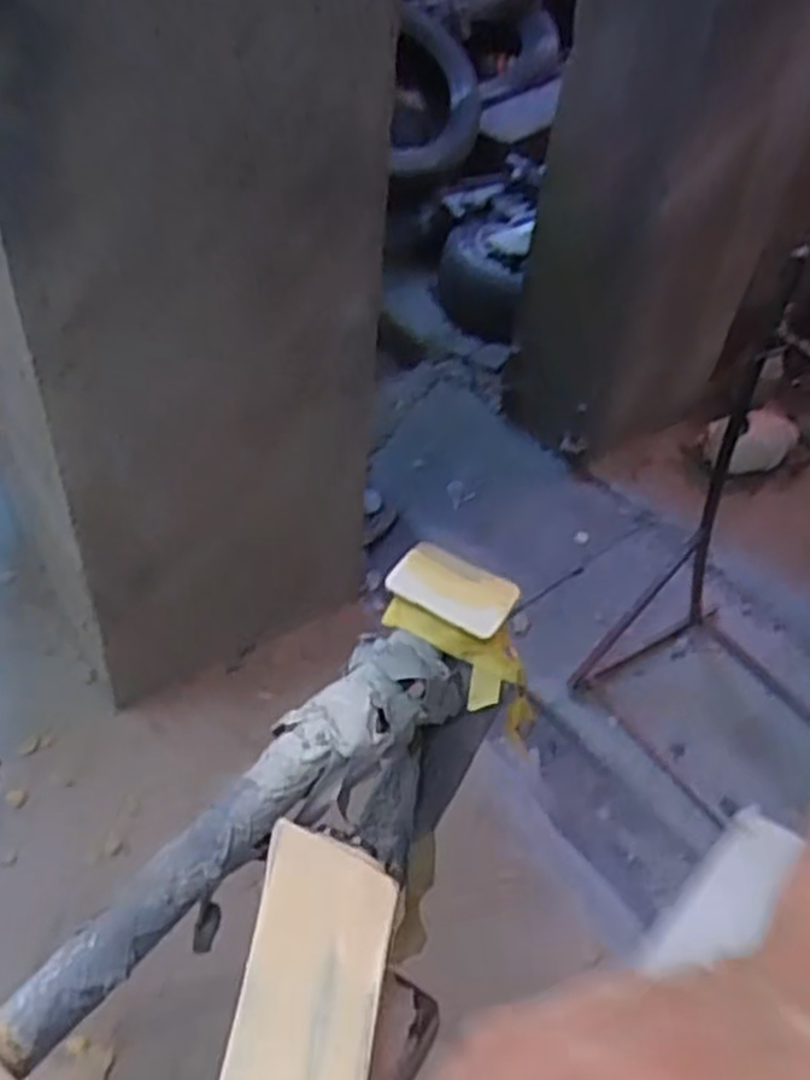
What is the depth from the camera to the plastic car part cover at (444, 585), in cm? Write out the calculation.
Opposite edges: (398, 561), (509, 617)
Actual span across the line of sight ≈ 6.5 cm
Span in pixels = √((509 - 398)² + (617 - 561)²) = 124 px
Focal length ≈ 850 px
Depth = focal length × actual span / span in pixels = 850 × 6.5 / 124 = 44.6 cm
